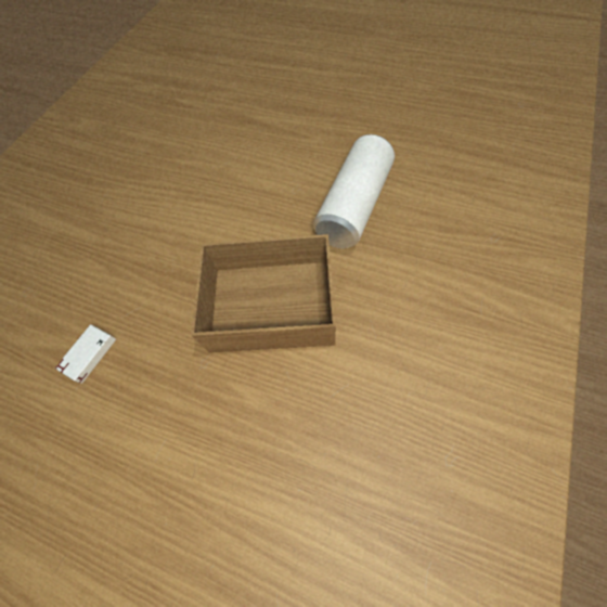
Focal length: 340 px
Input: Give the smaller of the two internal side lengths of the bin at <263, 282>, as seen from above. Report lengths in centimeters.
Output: approximately 9.5 centimeters
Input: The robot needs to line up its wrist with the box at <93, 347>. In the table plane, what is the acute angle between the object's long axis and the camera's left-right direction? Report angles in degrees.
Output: approximately 62 degrees
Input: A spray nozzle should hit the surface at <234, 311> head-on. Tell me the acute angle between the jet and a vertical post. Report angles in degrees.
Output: approximately 0 degrees
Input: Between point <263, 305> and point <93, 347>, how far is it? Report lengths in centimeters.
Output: approximately 17.8 centimeters
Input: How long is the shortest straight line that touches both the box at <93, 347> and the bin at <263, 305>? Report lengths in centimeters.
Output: approximately 10.2 centimeters
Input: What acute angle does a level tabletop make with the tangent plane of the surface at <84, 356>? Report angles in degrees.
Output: approximately 1 degree
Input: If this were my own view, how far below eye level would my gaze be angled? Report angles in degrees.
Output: approximately 64 degrees
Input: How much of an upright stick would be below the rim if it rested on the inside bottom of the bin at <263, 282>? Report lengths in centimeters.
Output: approximately 4.7 centimeters
